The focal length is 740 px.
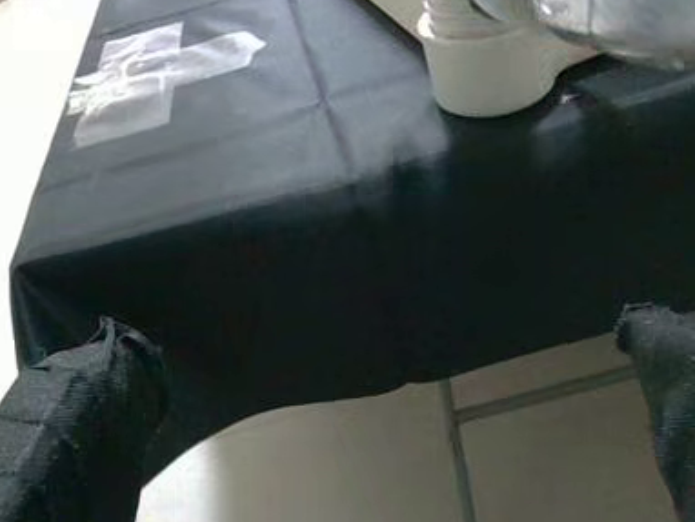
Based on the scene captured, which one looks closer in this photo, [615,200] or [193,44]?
[615,200]

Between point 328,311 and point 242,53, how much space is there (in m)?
0.180

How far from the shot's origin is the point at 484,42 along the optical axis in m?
0.273

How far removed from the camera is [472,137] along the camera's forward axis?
0.286 metres

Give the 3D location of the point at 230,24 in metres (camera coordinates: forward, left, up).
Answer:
(0.445, 0.073, 0.144)

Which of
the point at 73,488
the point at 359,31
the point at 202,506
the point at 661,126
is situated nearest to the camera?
the point at 73,488

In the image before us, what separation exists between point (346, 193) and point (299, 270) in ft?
0.119

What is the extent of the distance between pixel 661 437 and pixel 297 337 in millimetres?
219

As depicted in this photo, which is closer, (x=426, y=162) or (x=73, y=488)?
(x=73, y=488)

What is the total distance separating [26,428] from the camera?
7.1cm

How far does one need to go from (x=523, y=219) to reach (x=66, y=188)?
0.680 feet

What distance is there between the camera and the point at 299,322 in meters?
0.302

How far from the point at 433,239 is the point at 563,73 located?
8.8 centimetres

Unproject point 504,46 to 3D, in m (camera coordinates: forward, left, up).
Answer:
(0.273, -0.057, 0.079)

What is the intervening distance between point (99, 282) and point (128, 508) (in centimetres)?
21.9

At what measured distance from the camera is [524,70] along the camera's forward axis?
10.98 inches

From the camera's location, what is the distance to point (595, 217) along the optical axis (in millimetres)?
282

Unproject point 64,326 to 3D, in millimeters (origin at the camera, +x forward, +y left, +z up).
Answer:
(298, 118, -27)

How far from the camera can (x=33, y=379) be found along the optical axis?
8.2 centimetres

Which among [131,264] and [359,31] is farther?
[359,31]

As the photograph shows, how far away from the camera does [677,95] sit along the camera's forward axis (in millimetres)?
271

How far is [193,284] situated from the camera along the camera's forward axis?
0.294 metres

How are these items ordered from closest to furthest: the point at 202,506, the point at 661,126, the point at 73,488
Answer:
the point at 73,488
the point at 661,126
the point at 202,506
